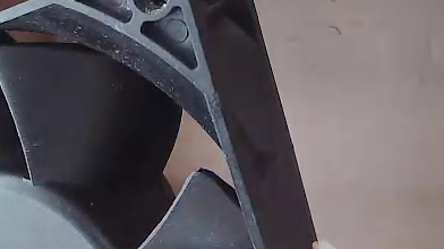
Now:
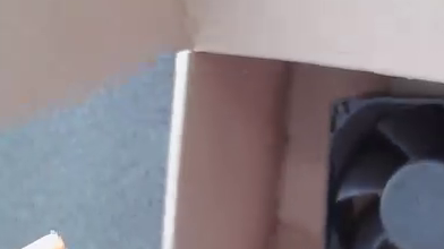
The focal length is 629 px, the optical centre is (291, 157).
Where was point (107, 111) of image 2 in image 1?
out of view
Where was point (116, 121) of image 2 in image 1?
out of view
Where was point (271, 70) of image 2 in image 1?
out of view
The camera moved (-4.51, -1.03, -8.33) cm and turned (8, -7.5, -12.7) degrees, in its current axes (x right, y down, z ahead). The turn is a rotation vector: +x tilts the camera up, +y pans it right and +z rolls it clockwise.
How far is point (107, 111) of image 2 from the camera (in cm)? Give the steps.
In image 1: out of view, so can't triangulate
Depth ≈ 37.3 cm
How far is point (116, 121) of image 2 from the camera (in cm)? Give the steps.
In image 1: out of view, so can't triangulate
Depth ≈ 37.0 cm
